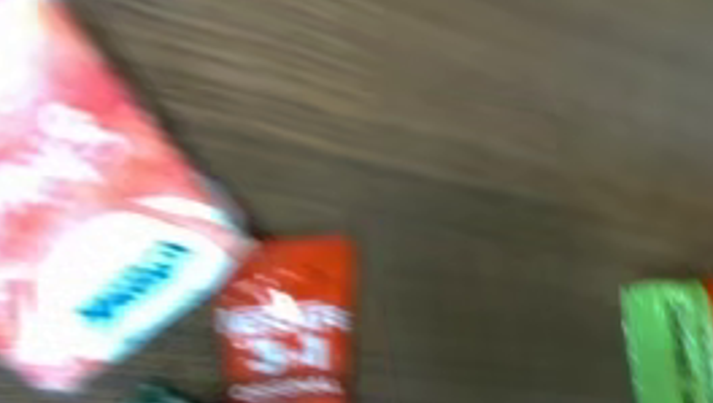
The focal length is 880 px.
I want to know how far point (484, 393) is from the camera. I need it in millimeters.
Approximately 263 millimeters
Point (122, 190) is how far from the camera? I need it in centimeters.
Approximately 20.0 centimeters
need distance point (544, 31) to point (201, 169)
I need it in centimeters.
Approximately 10.4 centimeters
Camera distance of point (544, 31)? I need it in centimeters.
Approximately 25.6 centimeters
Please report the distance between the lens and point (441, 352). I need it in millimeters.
Approximately 257 millimeters
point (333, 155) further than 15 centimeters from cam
Yes
